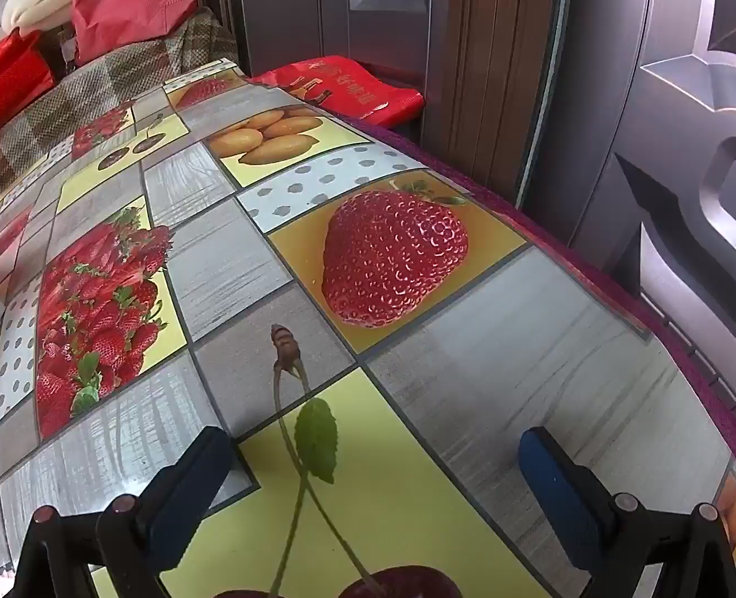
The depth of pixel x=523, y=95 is 9.9 in.
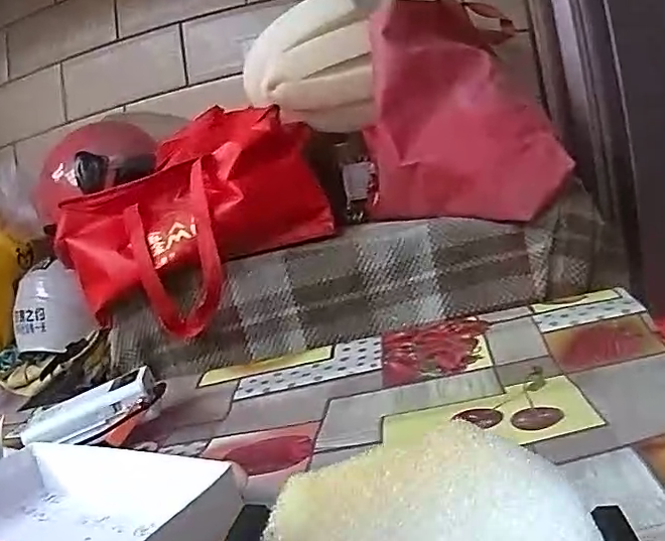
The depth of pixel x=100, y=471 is 17.4 in.
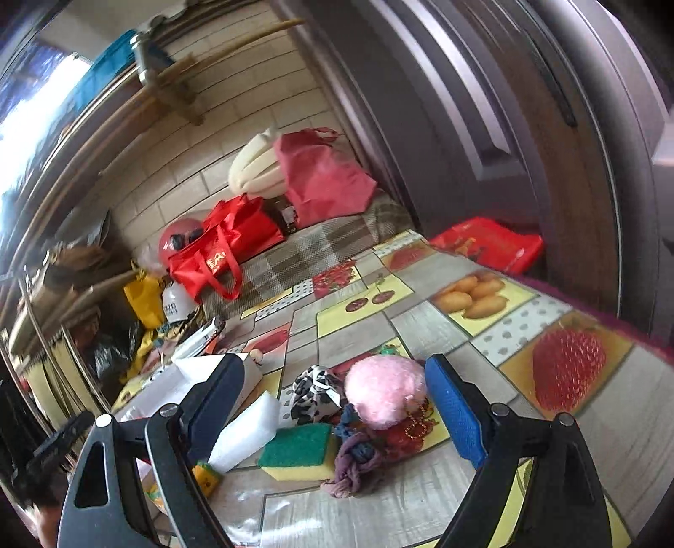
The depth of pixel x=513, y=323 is 8.0 in.
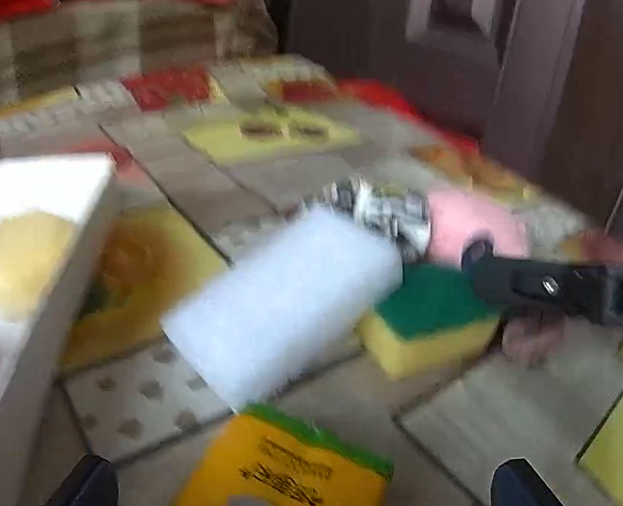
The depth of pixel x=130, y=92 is 18.8 in.
